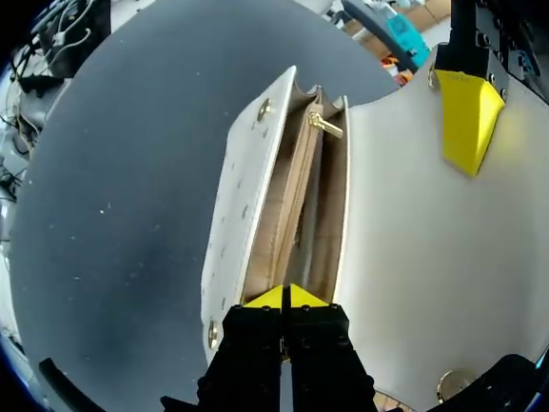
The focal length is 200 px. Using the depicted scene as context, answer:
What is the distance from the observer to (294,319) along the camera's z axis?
73 mm

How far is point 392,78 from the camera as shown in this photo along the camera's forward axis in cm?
48.6

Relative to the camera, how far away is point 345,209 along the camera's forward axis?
12.5 cm

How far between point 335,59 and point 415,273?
1.447 feet

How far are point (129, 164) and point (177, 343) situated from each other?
186 mm

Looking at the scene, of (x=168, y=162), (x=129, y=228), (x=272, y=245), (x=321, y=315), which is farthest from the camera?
(x=168, y=162)

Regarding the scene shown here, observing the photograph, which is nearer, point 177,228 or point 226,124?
point 177,228

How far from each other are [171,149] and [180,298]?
14.7cm

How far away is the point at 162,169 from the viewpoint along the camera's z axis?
17.5 centimetres

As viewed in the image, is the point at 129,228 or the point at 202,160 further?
the point at 202,160

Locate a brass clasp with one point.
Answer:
[323, 125]

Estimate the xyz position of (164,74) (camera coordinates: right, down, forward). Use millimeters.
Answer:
(-138, -161, 181)

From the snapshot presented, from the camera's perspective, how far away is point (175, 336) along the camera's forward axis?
154 millimetres

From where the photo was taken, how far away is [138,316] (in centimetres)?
14.1

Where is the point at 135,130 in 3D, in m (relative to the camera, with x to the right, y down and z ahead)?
(-0.147, -0.079, 0.164)

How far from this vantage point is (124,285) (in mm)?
141

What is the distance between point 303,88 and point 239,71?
106 mm

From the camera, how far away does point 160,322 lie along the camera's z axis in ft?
0.493
